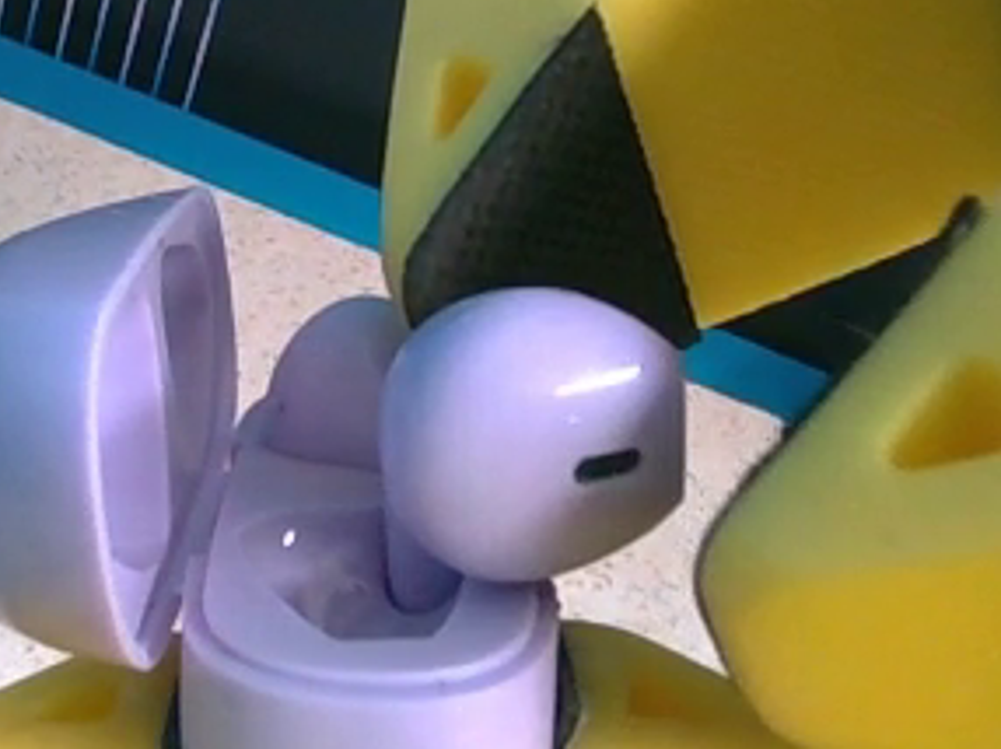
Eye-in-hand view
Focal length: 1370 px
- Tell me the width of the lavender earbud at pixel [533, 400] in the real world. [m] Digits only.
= 0.017
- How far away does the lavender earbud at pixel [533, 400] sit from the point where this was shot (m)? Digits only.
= 0.072
